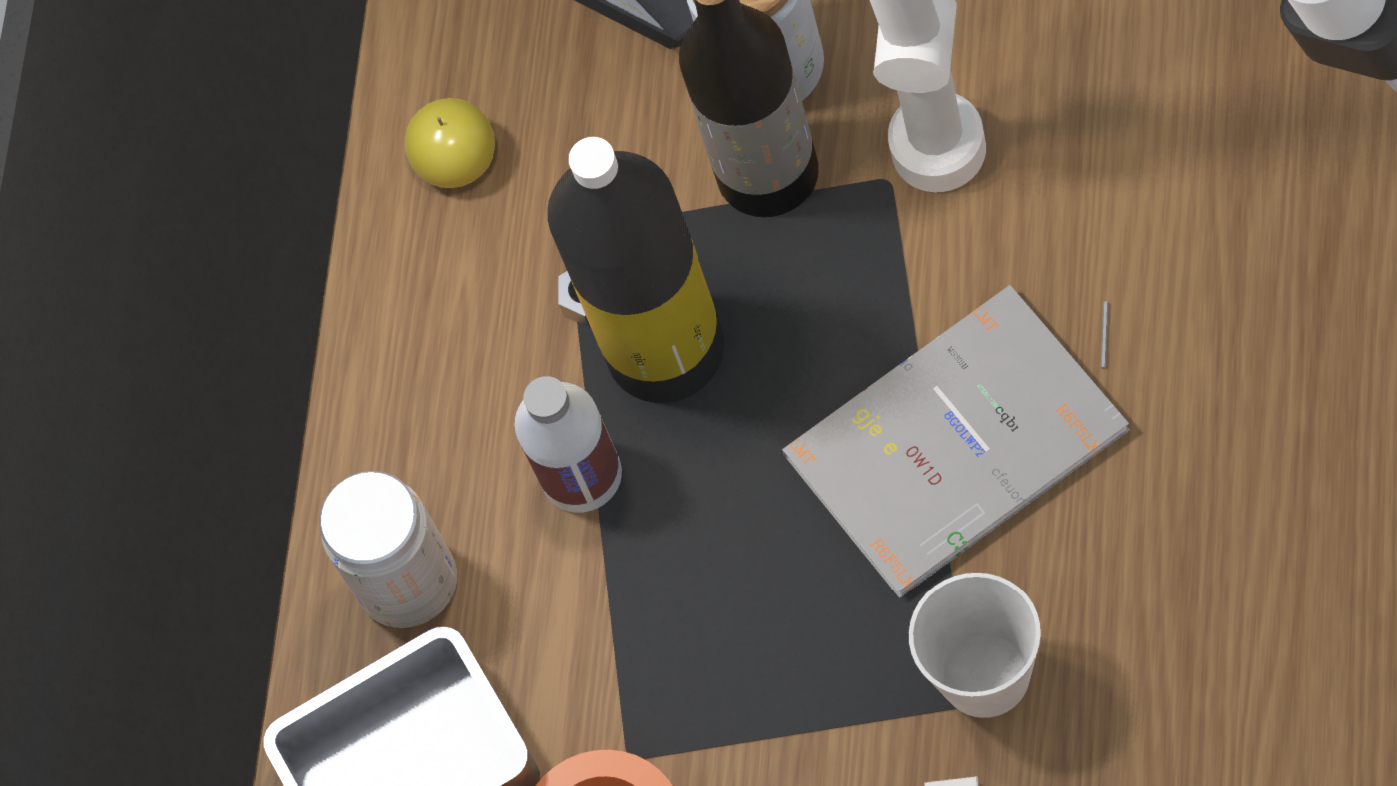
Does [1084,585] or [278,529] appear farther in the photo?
[278,529]

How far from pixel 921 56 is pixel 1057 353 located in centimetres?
24.9

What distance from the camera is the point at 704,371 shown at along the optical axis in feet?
9.64

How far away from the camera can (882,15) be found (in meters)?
2.78

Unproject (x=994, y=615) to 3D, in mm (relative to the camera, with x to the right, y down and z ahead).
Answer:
(204, 154, 2817)

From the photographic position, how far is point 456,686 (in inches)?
113.77

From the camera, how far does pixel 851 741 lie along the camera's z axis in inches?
111.53

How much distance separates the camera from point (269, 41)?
11.425ft

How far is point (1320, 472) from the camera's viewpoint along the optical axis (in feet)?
9.38

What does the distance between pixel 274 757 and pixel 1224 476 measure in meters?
0.69

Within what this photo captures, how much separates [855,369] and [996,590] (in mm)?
236

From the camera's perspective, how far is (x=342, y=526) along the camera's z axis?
110.70 inches

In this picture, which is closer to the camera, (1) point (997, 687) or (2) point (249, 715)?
(1) point (997, 687)

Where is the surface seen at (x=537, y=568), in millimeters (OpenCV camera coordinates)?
(-115, 125, 2920)

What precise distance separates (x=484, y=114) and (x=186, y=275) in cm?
36.3

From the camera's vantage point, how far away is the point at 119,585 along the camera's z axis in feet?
10.25

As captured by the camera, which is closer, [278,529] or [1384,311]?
[1384,311]
